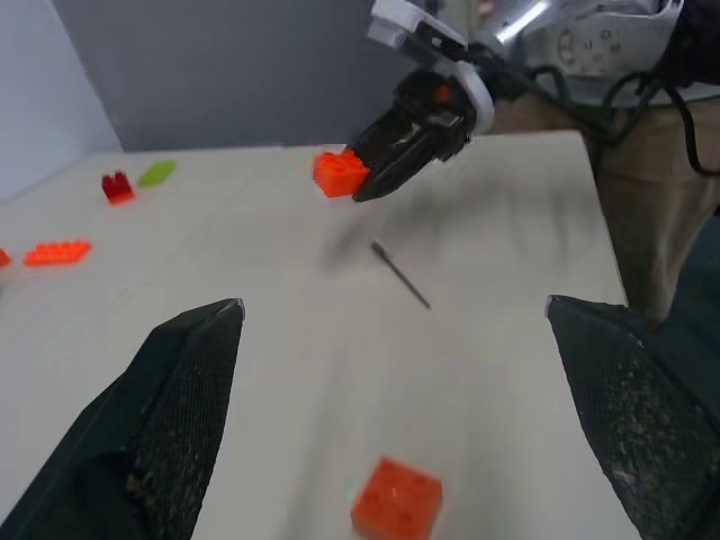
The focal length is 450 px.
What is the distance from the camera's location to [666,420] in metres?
0.064

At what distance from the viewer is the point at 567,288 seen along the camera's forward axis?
0.303 metres

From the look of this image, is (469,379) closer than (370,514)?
No

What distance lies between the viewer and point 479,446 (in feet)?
0.722

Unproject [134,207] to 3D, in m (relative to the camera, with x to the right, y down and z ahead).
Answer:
(-0.274, -0.079, 0.535)

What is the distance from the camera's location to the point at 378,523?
0.183 metres

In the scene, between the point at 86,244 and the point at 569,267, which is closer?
the point at 569,267

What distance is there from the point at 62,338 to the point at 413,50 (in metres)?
0.338

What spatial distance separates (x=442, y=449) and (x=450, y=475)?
0.045ft

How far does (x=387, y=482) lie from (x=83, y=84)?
2.870ft

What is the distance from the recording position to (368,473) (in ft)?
0.716

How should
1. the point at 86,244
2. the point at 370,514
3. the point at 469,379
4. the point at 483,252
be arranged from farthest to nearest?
1. the point at 86,244
2. the point at 483,252
3. the point at 469,379
4. the point at 370,514

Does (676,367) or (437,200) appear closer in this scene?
(676,367)

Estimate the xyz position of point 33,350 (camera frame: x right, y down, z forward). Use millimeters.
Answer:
(-255, 61, 341)

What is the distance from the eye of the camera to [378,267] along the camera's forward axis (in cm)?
35.2

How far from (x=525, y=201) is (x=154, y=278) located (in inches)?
13.54

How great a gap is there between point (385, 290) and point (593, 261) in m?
0.154

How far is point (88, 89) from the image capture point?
2.569 ft

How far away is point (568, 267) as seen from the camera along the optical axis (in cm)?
32.1

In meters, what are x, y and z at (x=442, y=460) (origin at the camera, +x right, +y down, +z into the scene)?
(0.041, 0.093, 0.218)

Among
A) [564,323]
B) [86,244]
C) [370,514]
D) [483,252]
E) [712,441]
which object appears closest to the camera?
[712,441]

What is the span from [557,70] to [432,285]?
0.591 ft

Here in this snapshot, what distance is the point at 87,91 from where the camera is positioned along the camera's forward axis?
2.562 feet
